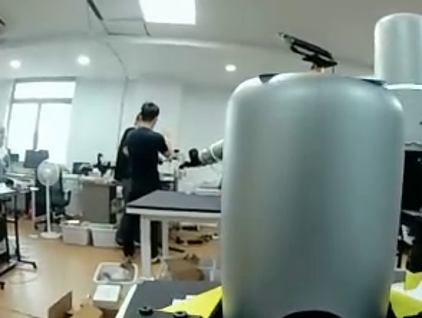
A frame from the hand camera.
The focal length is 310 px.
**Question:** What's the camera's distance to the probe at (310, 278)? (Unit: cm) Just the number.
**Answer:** 6.8

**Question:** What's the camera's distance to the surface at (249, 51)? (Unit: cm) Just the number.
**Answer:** 391.3

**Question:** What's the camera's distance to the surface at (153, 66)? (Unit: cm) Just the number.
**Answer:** 480.5

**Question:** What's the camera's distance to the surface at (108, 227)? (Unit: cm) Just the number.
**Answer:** 353.5

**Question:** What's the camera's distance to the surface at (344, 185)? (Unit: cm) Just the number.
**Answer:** 6.8

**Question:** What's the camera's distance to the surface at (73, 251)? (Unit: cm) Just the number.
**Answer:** 316.8

